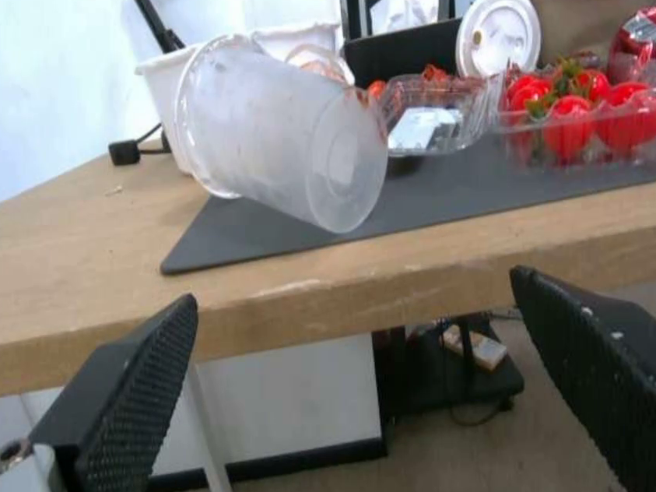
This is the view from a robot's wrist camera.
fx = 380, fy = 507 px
The image puts the surface at [586, 135] at a depth of 0.21m.
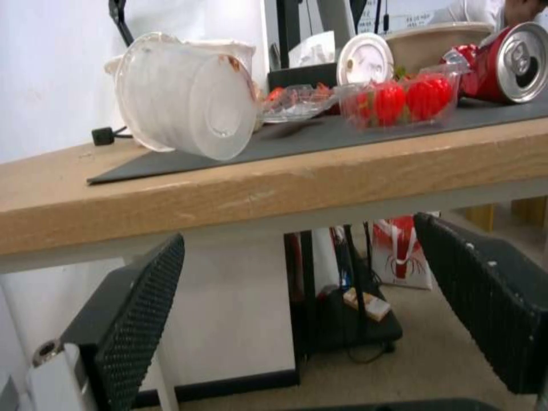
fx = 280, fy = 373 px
The image puts the surface at [451, 93] at a depth of 0.21m.
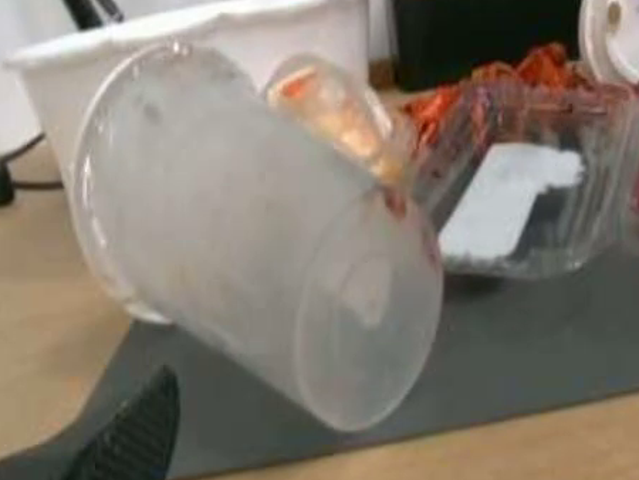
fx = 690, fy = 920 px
The image puts the surface at [323, 24] at a depth of 0.38m.
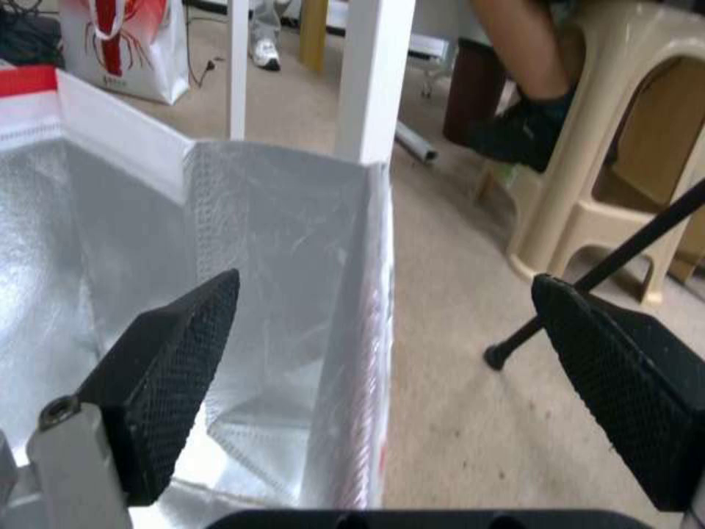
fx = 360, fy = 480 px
The image puts the surface at [162, 416] at a depth of 0.07m.
